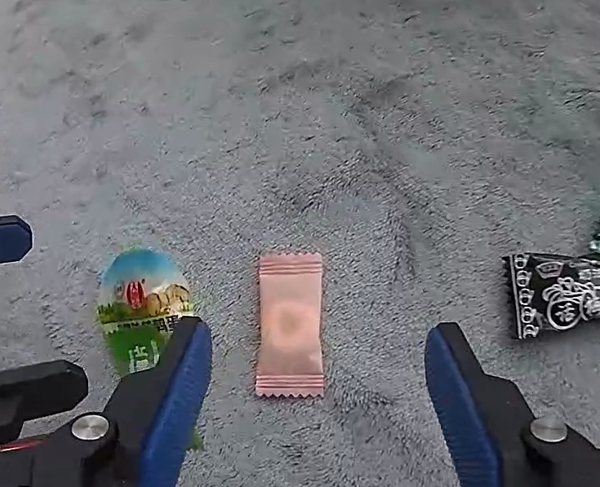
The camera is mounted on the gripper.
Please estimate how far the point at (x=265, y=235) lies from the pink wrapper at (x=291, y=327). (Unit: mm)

Approximately 37 mm

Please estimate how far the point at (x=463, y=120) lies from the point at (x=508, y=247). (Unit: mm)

Approximately 53 mm

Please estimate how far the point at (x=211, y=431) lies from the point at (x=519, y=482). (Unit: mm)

Approximately 115 mm

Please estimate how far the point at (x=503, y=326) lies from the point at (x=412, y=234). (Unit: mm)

Approximately 44 mm

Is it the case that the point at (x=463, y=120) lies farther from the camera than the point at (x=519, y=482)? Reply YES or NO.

YES

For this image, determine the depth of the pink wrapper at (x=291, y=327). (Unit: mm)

Approximately 163 mm

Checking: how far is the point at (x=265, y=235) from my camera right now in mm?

Approximately 181 mm

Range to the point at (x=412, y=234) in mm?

Approximately 170 mm

